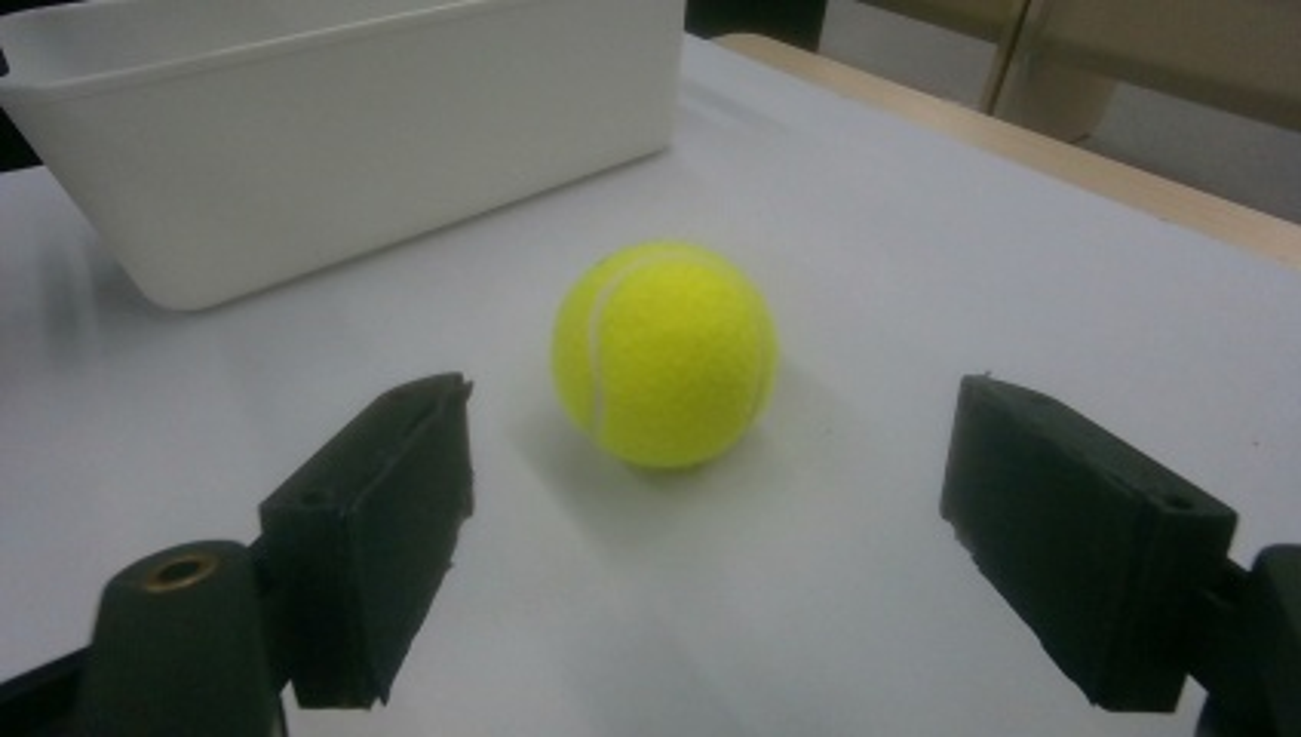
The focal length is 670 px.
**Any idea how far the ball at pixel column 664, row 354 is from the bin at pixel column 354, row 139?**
6.9 in.

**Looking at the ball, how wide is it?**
2.5 in.

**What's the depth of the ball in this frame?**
6.8 in.

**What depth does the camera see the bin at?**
10.4 in.

